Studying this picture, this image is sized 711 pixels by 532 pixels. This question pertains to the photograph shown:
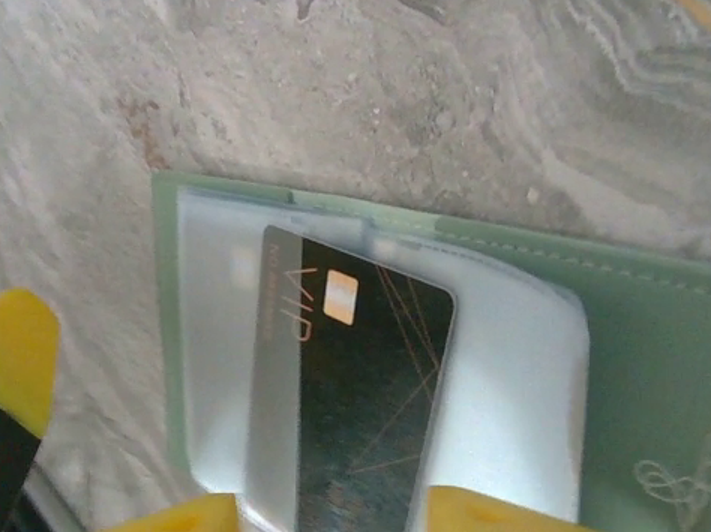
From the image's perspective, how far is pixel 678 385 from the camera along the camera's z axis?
0.320 feet

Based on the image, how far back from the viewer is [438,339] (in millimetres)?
123

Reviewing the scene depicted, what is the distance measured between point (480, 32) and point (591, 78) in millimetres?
24

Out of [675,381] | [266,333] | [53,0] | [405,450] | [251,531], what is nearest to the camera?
[675,381]

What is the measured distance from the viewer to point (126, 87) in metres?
0.20

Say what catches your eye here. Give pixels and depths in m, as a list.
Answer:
- sage-green card holder (656, 370): 0.100 m

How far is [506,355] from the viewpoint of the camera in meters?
0.11

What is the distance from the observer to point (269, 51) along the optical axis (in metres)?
0.15

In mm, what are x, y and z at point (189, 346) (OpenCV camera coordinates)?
(-57, 28, 197)

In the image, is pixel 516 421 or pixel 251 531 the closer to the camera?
pixel 516 421

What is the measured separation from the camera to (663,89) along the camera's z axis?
0.09 metres

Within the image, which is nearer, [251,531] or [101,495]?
[251,531]

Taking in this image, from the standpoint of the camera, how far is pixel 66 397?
28.2 centimetres

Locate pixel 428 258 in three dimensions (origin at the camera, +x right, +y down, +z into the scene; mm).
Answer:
(15, -1, 123)

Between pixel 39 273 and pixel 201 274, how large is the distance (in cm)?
14.4

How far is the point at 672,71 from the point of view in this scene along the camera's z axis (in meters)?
0.09

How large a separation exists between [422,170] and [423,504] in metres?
0.07
